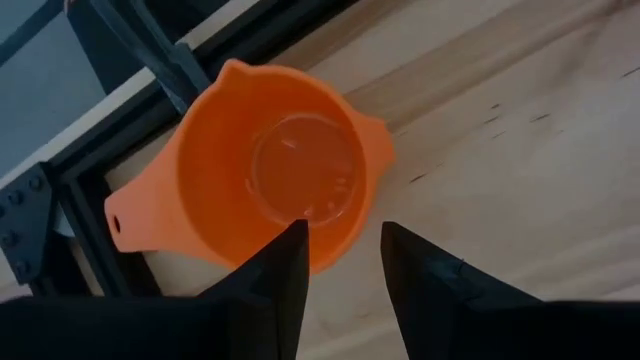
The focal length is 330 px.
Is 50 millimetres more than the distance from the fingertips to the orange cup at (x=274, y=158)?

no

